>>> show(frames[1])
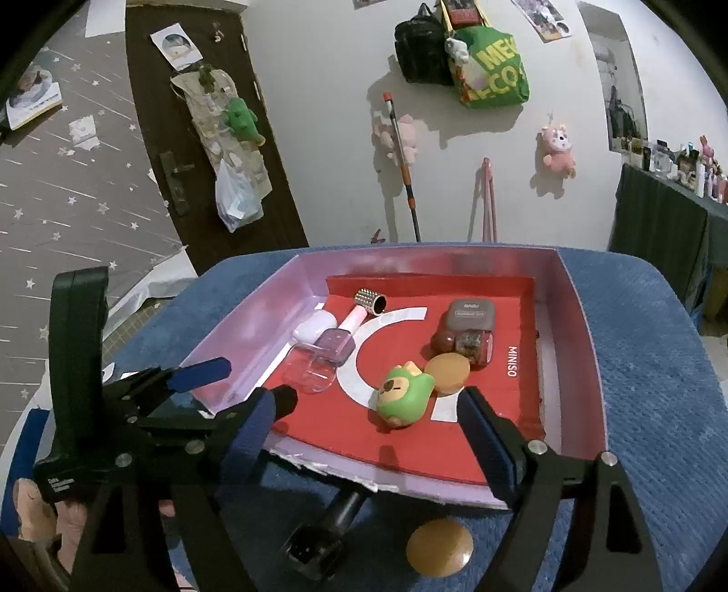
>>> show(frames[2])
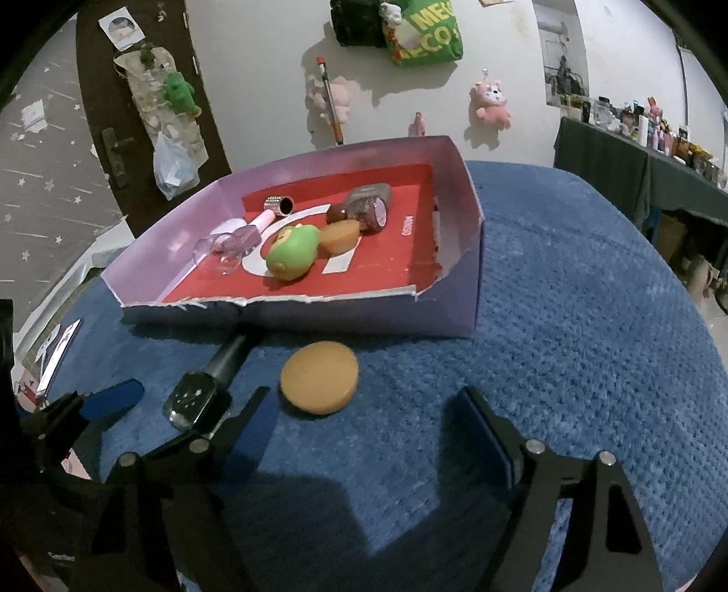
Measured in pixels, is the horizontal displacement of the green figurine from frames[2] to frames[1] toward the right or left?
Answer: Right
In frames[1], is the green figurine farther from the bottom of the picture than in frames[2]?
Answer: No
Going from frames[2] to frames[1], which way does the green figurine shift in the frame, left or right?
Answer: Right
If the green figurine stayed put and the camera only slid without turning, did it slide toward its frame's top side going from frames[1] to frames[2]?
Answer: No
